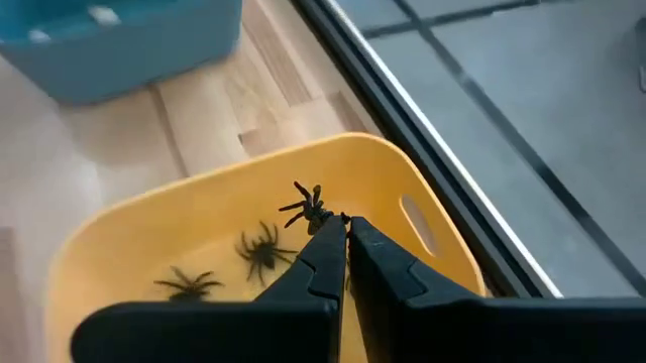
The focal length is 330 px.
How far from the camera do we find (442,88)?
1.477m

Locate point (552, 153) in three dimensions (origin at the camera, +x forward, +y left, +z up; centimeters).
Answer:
(138.3, -98.6, 10.2)

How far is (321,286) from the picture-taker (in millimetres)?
63

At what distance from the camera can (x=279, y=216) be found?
189mm

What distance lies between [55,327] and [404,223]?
149 mm

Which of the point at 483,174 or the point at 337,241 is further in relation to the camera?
the point at 483,174

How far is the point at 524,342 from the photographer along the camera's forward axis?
0.117 ft

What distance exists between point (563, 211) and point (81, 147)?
1511 millimetres

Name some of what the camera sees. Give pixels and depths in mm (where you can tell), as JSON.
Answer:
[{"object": "black spider", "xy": [307, 210]}, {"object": "yellow tray", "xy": [202, 202], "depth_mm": 152}]

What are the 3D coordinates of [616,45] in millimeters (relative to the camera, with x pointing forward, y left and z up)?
(1849, -1681, 751)

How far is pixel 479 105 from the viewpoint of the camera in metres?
1.459

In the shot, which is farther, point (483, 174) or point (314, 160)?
point (483, 174)

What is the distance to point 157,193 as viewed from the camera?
0.134 meters

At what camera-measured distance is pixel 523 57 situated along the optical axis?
5.488 feet

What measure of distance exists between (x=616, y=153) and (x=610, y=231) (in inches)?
16.71

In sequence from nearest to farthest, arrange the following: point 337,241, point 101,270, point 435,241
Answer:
point 337,241
point 101,270
point 435,241

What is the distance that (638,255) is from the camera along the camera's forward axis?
1.199 m

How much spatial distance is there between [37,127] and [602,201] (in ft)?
5.595
